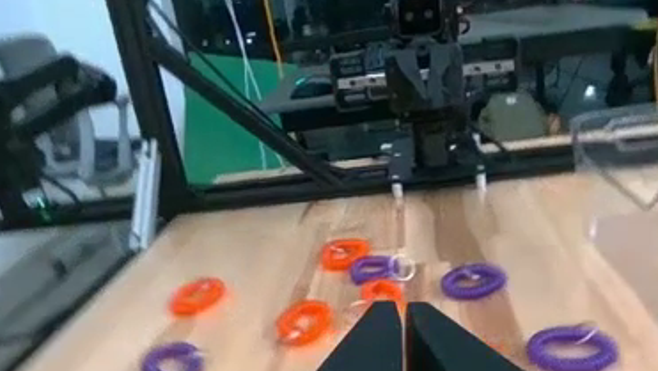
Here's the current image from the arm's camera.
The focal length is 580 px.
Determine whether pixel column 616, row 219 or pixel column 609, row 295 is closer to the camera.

pixel column 609, row 295

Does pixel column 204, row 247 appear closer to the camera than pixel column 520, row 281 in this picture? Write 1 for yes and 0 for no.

0

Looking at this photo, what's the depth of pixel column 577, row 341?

about 38.8 cm

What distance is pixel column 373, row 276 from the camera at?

about 53.0 cm

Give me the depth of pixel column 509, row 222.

about 60.8 cm

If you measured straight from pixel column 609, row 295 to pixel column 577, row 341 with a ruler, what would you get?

about 7.4 cm

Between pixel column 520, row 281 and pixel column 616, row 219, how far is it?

about 16.2 cm

